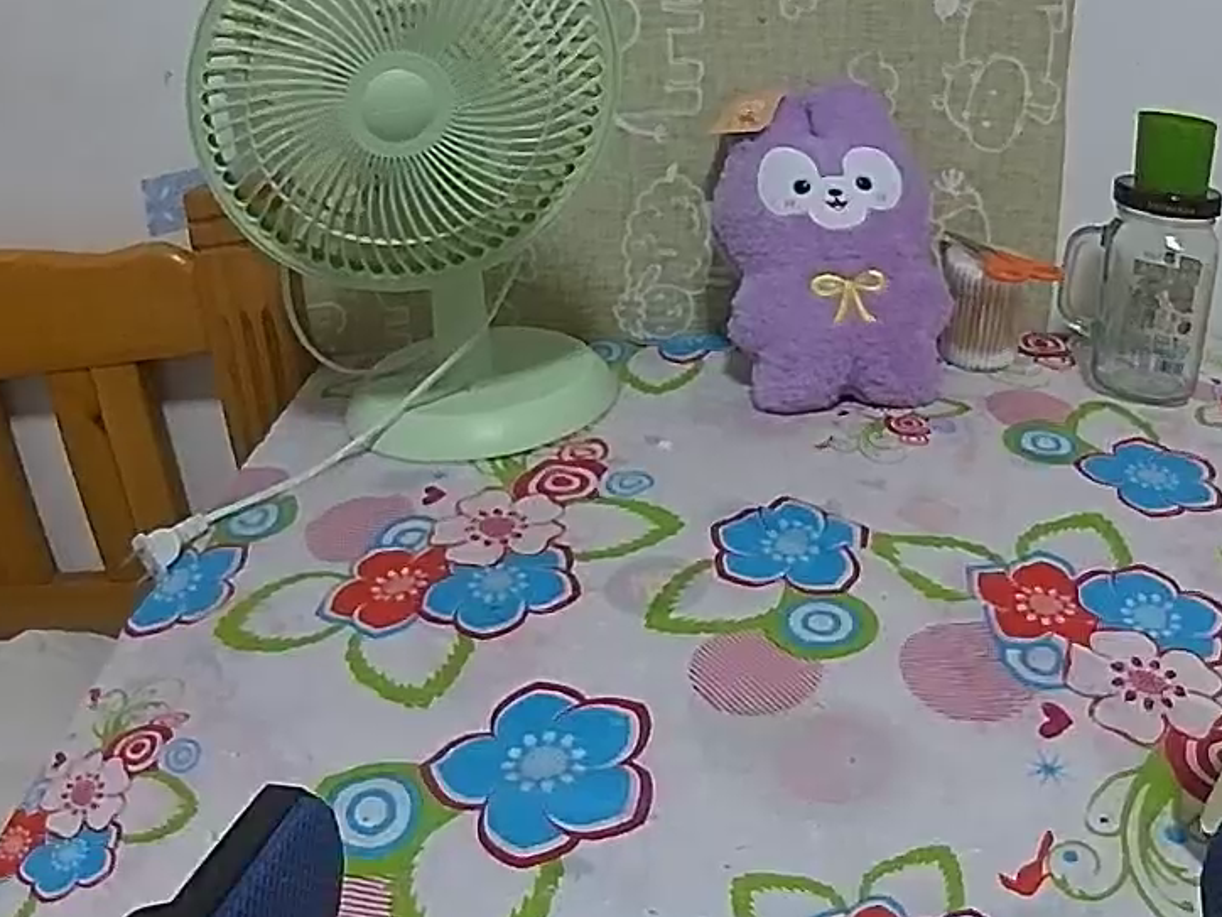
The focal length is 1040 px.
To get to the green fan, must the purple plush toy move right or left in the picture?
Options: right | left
left
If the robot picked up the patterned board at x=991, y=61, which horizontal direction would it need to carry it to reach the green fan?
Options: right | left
left
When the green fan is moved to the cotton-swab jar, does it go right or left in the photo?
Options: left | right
right
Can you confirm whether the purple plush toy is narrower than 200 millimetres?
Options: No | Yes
Yes
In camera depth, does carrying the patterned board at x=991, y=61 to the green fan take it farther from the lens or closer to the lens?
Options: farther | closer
closer
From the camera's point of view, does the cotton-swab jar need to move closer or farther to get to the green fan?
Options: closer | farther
closer
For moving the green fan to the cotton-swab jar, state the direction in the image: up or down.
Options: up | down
down
